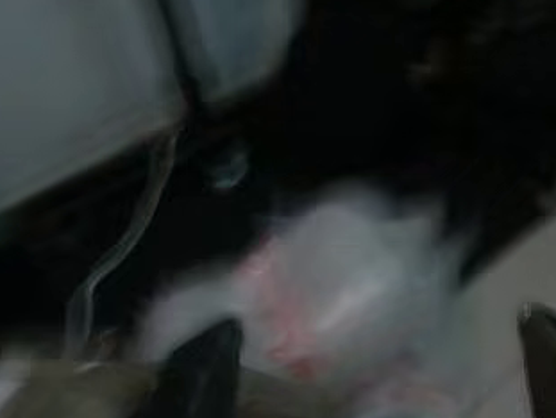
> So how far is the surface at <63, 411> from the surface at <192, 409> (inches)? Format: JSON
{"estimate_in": 26.0}
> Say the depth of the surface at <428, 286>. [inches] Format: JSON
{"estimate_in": 39.9}
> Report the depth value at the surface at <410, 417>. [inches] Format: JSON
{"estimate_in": 39.7}
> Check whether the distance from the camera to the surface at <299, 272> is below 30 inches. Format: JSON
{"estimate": false}
